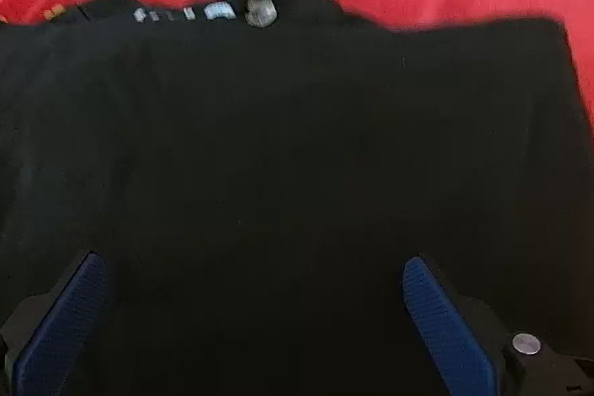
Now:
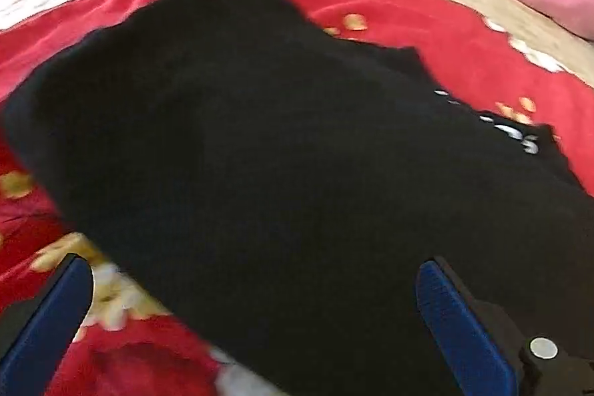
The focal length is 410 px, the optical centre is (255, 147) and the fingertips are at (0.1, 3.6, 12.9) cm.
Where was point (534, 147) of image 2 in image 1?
[272, 11]
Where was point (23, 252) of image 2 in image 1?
out of view
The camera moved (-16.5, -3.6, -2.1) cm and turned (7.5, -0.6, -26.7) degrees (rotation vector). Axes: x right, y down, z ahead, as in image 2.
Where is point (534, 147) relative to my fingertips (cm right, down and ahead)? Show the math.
Match in image 1: (272, 11)
Lens distortion: too large to triangulate
Depth ≈ 24.9 cm
Right of the camera ≈ 20.4 cm
Down from the camera ≈ 0.0 cm
Offset = (right, down, depth) − fingertips = (20.4, 0.0, 24.9) − (0.1, 3.6, 12.9) = (20.3, -3.6, 12.0) cm
Between the fingers? no
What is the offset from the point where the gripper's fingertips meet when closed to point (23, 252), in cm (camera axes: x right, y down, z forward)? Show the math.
Match in image 1: out of view, so can't triangulate
Depth ≈ 15.6 cm
Right of the camera ≈ -10.2 cm
Down from the camera ≈ 4.6 cm
Offset = (right, down, depth) − fingertips = (-10.2, 4.6, 15.6) − (0.1, 3.6, 12.9) = (-10.3, 1.0, 2.7) cm
Between the fingers? no
